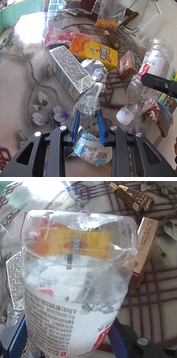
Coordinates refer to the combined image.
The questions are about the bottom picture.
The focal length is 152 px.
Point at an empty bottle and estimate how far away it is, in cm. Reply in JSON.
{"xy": [76, 287], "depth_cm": 7.2}
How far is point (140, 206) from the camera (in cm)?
22.7
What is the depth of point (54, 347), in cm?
8.9
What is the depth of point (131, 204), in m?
0.242
